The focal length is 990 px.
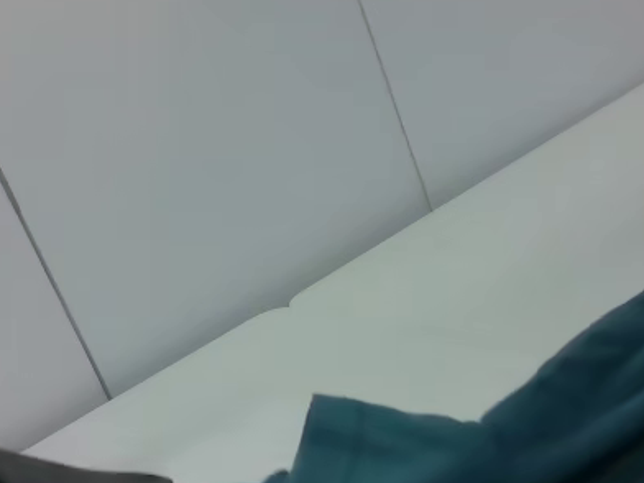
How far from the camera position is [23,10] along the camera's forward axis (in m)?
0.81

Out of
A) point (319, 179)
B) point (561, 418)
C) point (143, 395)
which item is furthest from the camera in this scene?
point (319, 179)

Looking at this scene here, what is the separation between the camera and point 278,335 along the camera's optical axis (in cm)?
85.4

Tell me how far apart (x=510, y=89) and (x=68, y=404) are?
1.897 ft

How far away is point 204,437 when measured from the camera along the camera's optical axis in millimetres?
713

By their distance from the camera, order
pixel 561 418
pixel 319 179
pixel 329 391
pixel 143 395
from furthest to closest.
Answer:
1. pixel 319 179
2. pixel 143 395
3. pixel 329 391
4. pixel 561 418

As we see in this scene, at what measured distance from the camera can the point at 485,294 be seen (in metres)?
0.76

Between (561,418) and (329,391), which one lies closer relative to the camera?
(561,418)

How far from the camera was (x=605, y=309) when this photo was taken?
2.160 feet

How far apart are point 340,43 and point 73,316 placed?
0.37 m

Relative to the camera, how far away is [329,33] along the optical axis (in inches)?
38.43

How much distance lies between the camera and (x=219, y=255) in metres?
0.93

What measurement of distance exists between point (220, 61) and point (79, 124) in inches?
5.79

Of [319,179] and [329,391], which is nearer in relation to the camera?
[329,391]

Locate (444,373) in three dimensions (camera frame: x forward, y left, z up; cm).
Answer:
(66.0, -8.1, -8.8)

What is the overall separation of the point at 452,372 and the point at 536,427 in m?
0.15

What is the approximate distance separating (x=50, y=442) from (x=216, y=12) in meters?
0.41

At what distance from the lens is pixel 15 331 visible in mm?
833

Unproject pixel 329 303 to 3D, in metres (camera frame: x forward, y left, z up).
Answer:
(0.887, -0.007, -0.055)

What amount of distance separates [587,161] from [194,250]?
38.9cm

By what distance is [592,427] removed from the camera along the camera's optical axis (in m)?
0.49

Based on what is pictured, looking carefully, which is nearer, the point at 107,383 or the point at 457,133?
the point at 107,383

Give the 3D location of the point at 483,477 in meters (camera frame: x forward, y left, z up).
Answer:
(0.457, -0.074, -0.108)
